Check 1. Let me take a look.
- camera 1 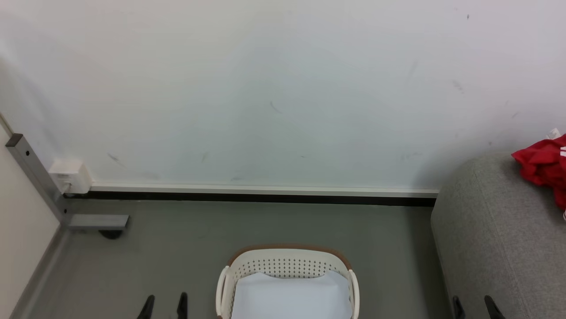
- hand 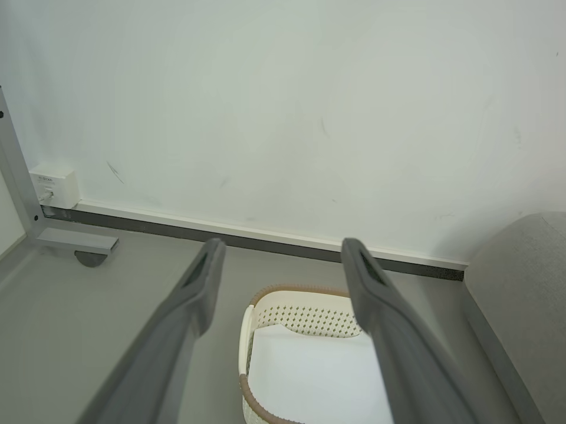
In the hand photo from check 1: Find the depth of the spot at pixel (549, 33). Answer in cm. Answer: 53.0cm
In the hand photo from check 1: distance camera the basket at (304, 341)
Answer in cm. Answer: 54.6cm
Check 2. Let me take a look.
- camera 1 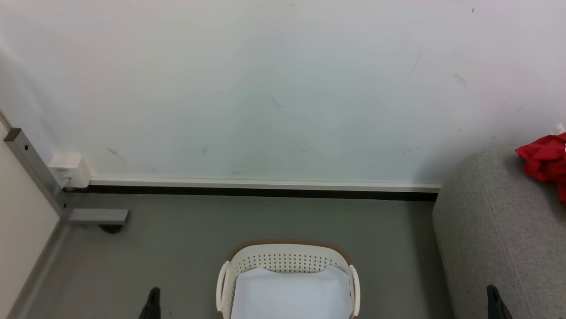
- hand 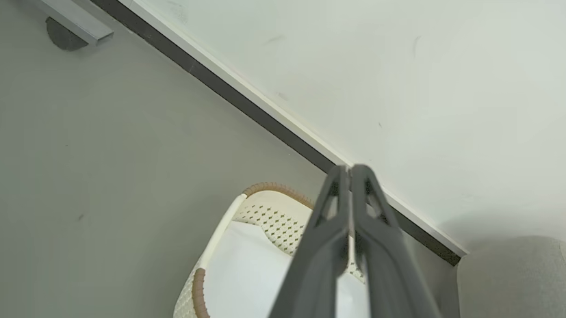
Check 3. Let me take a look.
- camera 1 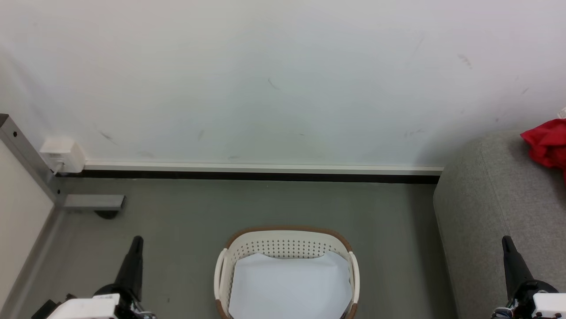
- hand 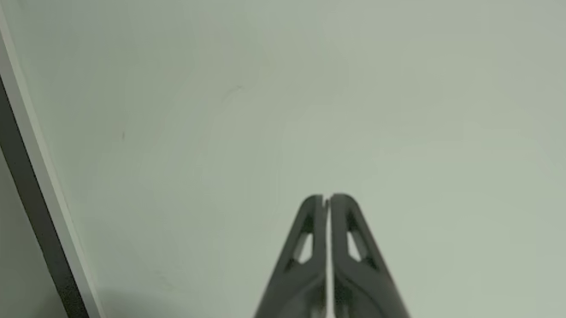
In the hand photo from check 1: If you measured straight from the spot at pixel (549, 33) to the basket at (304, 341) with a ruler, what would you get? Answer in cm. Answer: 74.1cm
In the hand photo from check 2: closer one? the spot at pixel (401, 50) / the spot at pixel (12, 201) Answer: The spot at pixel (12, 201)
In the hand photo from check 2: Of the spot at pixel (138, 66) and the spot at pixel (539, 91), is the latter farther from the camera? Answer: No
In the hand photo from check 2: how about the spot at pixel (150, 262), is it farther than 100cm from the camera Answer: No
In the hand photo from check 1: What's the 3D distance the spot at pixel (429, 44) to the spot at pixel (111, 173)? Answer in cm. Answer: 74.5cm
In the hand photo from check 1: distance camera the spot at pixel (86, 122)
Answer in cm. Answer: 63.2cm
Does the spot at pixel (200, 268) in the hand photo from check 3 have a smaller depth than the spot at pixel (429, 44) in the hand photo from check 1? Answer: No
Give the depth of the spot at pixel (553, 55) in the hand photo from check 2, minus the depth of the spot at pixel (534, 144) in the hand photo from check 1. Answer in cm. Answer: -14.4cm
